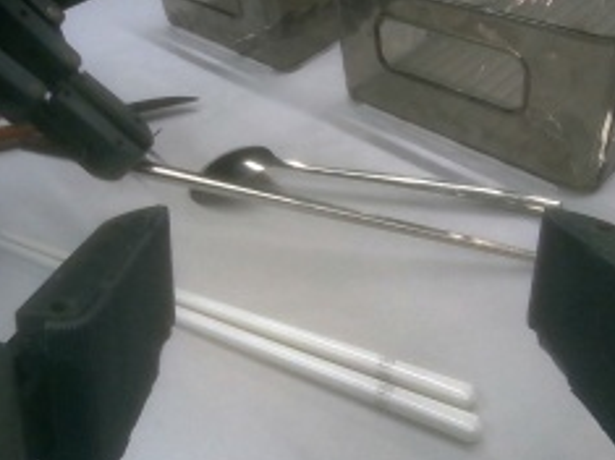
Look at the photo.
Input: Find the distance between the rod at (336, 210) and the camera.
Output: 10.3 inches.
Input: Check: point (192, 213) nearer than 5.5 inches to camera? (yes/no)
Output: No.
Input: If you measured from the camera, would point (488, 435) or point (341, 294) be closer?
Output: Point (488, 435).
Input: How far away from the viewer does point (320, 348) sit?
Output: 8.6 inches.
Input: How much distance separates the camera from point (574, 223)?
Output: 3.6 inches.
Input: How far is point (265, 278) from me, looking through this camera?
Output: 9.8 inches.
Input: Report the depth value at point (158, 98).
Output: 14.7 inches.
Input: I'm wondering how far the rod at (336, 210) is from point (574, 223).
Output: 6.8 inches.
